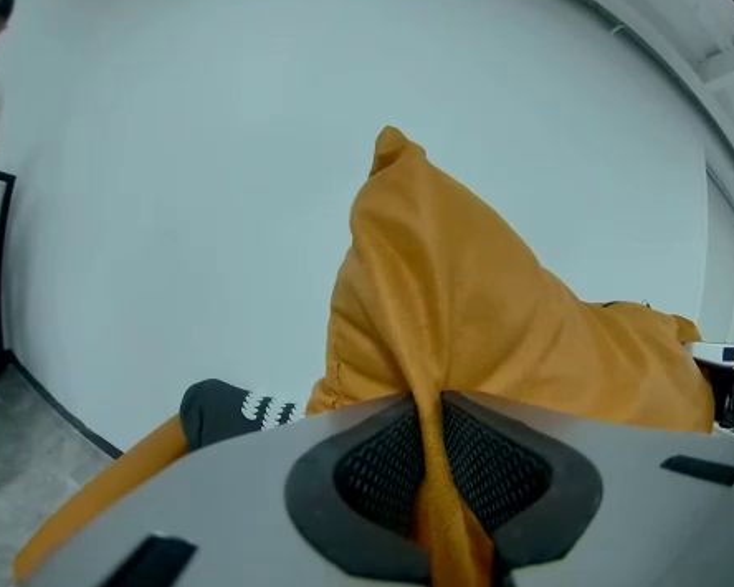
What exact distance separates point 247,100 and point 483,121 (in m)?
0.654

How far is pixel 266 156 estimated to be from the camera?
22.57 inches

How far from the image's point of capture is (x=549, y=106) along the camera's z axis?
536 millimetres

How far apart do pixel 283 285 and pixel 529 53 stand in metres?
1.088

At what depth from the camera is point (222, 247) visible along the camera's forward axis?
23.43 inches

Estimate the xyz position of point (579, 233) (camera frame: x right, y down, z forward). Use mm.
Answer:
(644, -178, 576)

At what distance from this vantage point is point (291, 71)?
546mm

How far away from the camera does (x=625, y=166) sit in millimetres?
543

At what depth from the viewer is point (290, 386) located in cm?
62.3

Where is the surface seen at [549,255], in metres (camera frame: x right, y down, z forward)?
(0.517, -0.104, 0.586)

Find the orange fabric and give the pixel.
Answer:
[453,346]

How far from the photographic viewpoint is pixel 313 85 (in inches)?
21.68

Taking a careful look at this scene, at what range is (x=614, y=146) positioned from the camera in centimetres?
53.7

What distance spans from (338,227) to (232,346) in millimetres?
396

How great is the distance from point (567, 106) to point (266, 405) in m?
1.288
